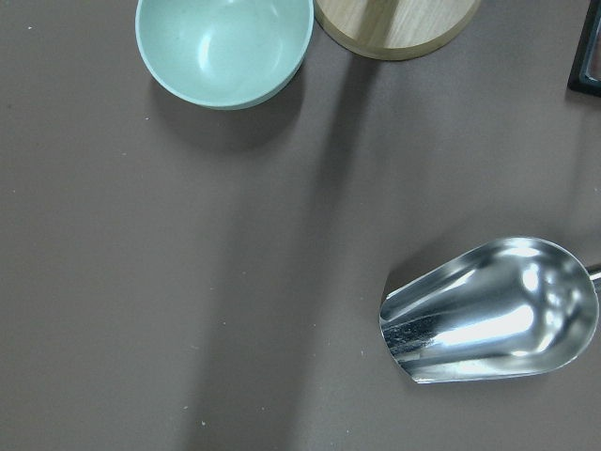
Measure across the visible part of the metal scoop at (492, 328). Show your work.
True size ≈ 10.2 cm
Endpoints: (486, 244), (496, 379)
Size in the image = √((496 - 486)² + (379 - 244)²) = 135 px
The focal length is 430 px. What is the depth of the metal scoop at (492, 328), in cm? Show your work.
Distance from the camera = focal length × true size / size in the image = 430 × 10.2 / 135 = 32.5 cm
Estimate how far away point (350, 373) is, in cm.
35.1
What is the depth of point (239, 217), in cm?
36.7
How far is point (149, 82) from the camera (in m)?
0.382
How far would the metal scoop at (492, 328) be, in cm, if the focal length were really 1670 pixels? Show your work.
Distance from the camera = focal length × true size / size in the image = 1670 × 10.2 / 135 = 126.2 cm
